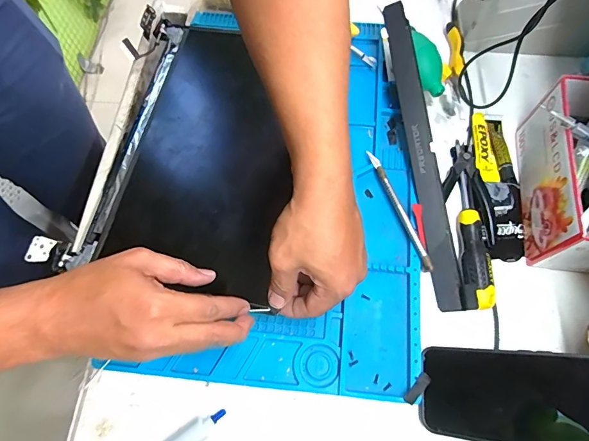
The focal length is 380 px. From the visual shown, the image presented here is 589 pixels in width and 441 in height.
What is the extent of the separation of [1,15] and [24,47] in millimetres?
37

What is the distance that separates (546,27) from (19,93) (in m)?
0.661

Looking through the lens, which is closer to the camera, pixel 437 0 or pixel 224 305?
pixel 224 305

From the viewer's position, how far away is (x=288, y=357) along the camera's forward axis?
37.3cm

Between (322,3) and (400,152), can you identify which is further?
(400,152)

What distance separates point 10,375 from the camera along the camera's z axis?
1083 mm

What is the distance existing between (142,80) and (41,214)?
0.412 m

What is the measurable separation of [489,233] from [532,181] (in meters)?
0.072

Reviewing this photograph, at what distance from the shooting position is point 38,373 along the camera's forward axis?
1.101m

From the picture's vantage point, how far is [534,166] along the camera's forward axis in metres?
0.414

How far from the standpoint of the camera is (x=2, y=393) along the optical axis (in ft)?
3.476

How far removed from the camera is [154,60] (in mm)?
569

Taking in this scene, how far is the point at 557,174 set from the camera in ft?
1.185

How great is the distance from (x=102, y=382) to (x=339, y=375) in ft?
0.754

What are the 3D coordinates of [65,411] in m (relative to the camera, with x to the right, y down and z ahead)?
(-0.649, 0.540, 1.073)

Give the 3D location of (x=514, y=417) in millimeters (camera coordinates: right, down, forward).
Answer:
(178, 160, 307)

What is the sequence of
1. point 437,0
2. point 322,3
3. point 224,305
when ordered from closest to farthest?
point 322,3, point 224,305, point 437,0

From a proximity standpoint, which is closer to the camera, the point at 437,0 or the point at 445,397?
the point at 445,397

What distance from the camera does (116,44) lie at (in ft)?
5.293

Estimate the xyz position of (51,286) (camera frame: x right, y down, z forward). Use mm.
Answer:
(-184, 50, 287)

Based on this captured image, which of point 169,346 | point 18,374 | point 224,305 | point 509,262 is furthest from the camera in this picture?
point 18,374

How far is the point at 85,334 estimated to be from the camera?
285 mm

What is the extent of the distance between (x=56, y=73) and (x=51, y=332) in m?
0.390
